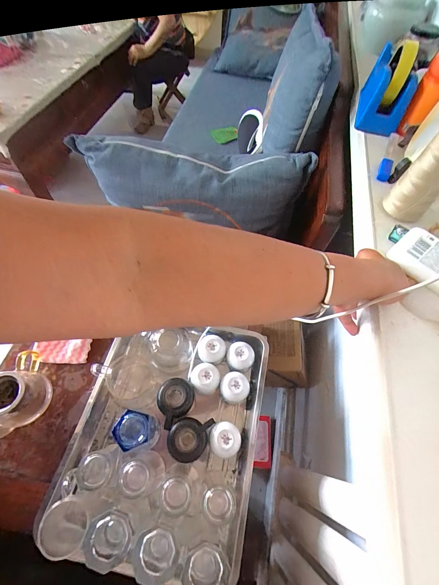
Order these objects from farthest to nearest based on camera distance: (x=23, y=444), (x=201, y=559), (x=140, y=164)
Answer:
(x=140, y=164), (x=23, y=444), (x=201, y=559)

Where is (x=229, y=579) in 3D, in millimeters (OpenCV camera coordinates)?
(14, 392, 357)

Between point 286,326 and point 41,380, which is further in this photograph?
point 286,326

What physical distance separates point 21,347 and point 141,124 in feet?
6.949

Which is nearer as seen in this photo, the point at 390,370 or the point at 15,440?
the point at 390,370

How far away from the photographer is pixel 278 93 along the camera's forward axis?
689 millimetres

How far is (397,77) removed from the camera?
1.401 feet

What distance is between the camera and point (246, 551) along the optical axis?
2.147ft

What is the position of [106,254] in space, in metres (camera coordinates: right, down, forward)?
(-0.065, -0.022, 0.151)

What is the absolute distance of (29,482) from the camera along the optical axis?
46.9 cm

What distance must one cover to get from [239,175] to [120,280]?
0.519 m

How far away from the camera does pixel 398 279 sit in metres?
0.279

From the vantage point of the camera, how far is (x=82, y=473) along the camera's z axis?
0.414 m

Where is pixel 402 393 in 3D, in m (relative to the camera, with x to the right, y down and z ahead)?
(0.183, 0.101, 0.262)

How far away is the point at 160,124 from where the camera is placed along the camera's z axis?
81.74 inches

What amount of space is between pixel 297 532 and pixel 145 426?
0.451 metres

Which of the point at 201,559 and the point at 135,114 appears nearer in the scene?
the point at 201,559

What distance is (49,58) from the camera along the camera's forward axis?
1343mm

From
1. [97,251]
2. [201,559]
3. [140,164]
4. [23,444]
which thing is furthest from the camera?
[140,164]

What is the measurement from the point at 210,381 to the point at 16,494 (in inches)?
15.34

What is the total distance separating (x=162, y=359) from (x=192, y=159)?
0.473 metres

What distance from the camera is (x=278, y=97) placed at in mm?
689

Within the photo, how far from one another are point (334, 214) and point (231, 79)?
60.23 inches
